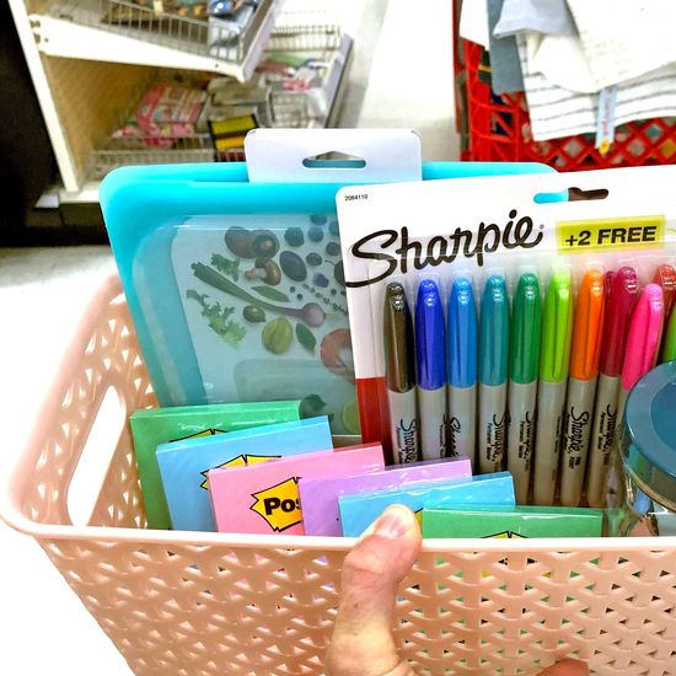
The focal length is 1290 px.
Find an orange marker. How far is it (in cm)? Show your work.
Location: (581, 386)
Edge pixels: (569, 504), (594, 271)
Size in the image = √((594 - 569)² + (504 - 271)²) = 234 px
Physical size ≈ 11.0 cm
Distance from the camera = focal length × physical size / size in the image = 1290 × 11.0 / 234 = 60.6 cm
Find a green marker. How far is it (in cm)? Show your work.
Location: (553, 386)
Edge pixels: (543, 504), (561, 271)
Size in the image = √((561 - 543)² + (504 - 271)²) = 234 px
Physical size ≈ 10.9 cm
Distance from the camera = focal length × physical size / size in the image = 1290 × 10.9 / 234 = 60.1 cm
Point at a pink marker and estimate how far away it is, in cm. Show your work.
Location: (610, 377)
Edge pixels: (593, 505), (624, 267)
Size in the image = √((624 - 593)² + (505 - 267)²) = 240 px
Physical size ≈ 11.3 cm
Distance from the camera = focal length × physical size / size in the image = 1290 × 11.3 / 240 = 60.7 cm
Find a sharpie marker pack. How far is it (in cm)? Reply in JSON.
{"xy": [543, 307], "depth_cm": 58.0}
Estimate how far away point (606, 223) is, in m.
0.576
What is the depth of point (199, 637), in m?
0.602
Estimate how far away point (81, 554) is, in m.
0.549
